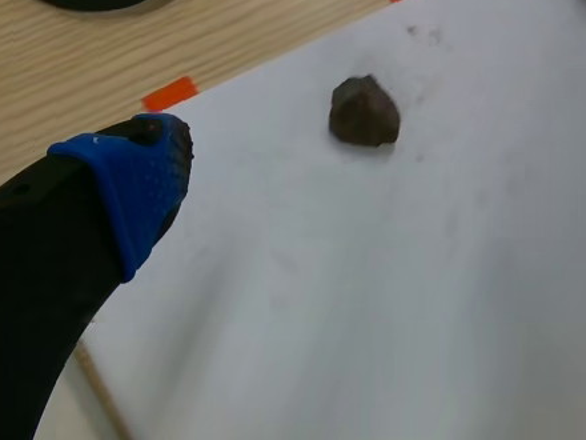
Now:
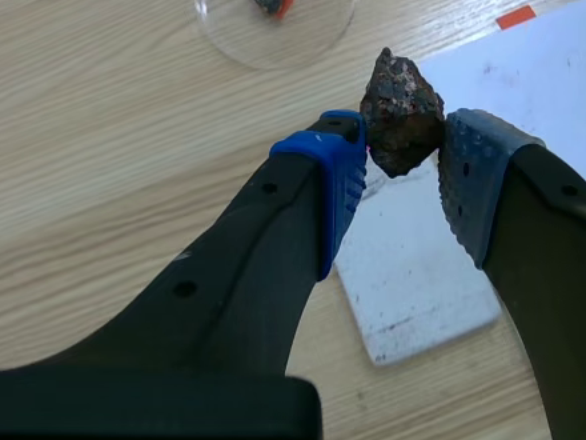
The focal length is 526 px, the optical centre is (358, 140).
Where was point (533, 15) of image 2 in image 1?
[194, 91]
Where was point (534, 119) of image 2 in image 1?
[195, 246]
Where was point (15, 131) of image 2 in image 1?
out of view
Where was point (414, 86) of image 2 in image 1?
moved
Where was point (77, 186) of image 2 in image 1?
out of view
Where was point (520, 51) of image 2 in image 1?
hidden
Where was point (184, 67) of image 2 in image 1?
out of view
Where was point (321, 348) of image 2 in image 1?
out of view
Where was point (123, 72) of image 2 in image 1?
out of view
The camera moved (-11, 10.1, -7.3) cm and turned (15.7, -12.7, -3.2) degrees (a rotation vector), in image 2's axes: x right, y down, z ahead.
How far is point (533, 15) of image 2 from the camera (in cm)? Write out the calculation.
In image 1: (194, 91)
Lens distortion: small
With the camera's turn undone = (194, 91) rotated by (-15.7, 12.7, 3.2) degrees = (314, 230)
Parallax in x = 314 − 533 = -219 px
Pixels from centre = 314 − 358 = -44 px
Depth = (focal length × move right − pixels from centre × move ahead) / parallax = (526 × (-11) − (-44) × (-7.3)) / (-219) = (-5786 − 321.2) / (-219) = -6107.2 / (-219) = 27.9 cm
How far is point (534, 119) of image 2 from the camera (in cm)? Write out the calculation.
In image 1: (195, 246)
Lens distortion: small
With the camera's turn undone = (195, 246) rotated by (-15.7, 12.7, 3.2) degrees = (298, 394)
Parallax in y = 394 − 119 = 275 px
Pixels from centre = 394 − 140 = 254 px
Depth = (focal length × move down − pixels from centre × move ahead) / parallax = (526 × 10.1 − 254 × (-7.3)) / 275 = (5312.6 − (-1854.2)) / 275 = 7166.8 / 275 = 26.1 cm
